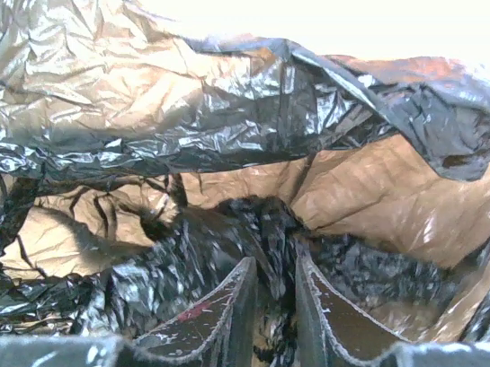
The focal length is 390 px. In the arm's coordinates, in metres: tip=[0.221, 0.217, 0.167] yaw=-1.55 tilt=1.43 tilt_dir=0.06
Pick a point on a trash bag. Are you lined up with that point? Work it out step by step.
Trash bag: at (133, 153)
Spot straight below the gripper: (275, 264)
Error right in the picture ~ -0.029 m
Error up in the picture ~ 0.015 m
Picture right, in the arm's axes = (cos(yaw), sin(yaw)) = (cos(-1.55), sin(-1.55)) = (0.021, -1.000)
Picture up, in the arm's axes = (-sin(yaw), cos(yaw)) = (1.000, 0.021)
Move = error right * picture right + error up * picture up = -0.029 * (0.021, -1.000) + 0.015 * (1.000, 0.021) = (0.014, 0.029) m
New position = tip + move = (0.221, 0.217) + (0.014, 0.029) = (0.235, 0.246) m
Length of the move = sqrt(0.014**2 + 0.029**2) = 0.032 m
Lined up (within 0.02 m)? 0.032 >= 0.02, so no
